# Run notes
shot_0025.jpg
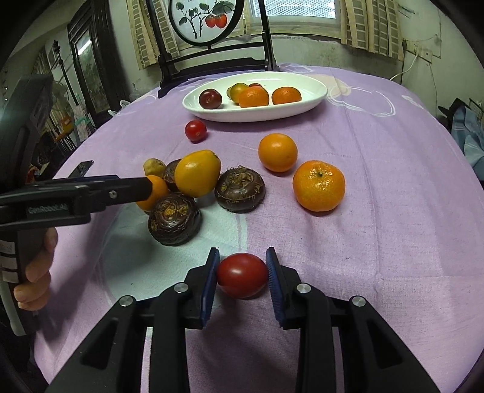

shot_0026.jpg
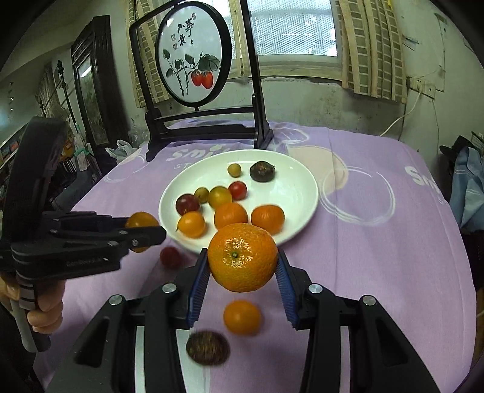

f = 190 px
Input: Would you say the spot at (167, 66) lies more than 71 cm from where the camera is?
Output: No
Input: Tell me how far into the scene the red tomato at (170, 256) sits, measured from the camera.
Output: I'd estimate 22.1 cm.
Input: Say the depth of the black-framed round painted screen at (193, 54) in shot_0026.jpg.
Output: Approximately 31.1 cm.
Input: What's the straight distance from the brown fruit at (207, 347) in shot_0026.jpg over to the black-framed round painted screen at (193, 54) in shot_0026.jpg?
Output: Approximately 52.0 cm.
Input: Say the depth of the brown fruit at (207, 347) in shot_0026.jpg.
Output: I'd estimate 13.7 cm.
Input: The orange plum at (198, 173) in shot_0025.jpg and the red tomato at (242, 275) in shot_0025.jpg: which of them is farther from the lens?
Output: It's the orange plum.
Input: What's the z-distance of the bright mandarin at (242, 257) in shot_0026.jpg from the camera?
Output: Maybe 10.0 cm.
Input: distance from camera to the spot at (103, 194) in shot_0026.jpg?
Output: Looks like 39.6 cm.
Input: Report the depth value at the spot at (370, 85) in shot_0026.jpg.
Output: Looks like 51.3 cm.
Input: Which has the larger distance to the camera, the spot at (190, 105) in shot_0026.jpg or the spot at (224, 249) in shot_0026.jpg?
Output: The spot at (190, 105) in shot_0026.jpg, by depth.
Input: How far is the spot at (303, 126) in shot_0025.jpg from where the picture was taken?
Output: Somewhere near 22.6 cm.
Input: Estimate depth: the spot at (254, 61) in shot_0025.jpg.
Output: It's 39.2 cm away.
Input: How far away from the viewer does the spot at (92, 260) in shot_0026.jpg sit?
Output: It's roughly 8.0 cm from the lens.
